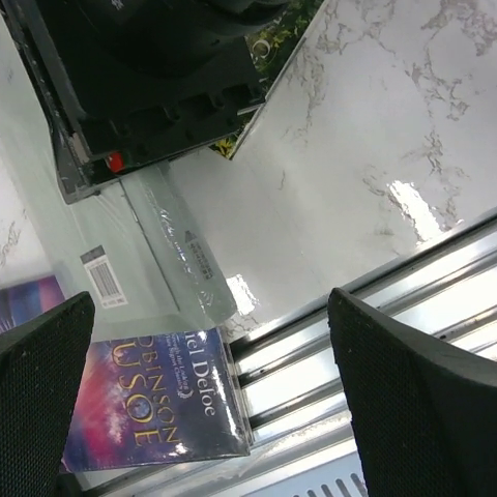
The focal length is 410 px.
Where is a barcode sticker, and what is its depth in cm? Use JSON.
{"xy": [96, 261], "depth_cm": 21.6}
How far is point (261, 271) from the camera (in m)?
0.28
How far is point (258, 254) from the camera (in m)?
0.28
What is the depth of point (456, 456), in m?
0.07
